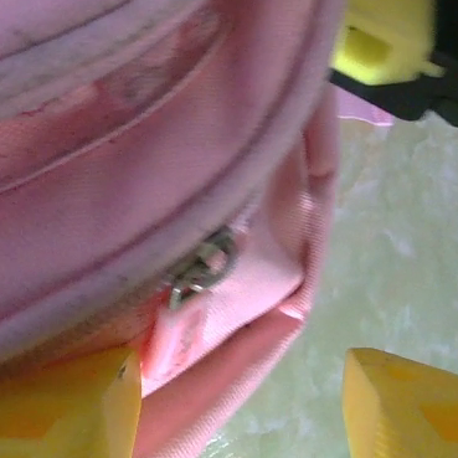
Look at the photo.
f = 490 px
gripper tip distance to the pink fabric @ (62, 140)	5 centimetres
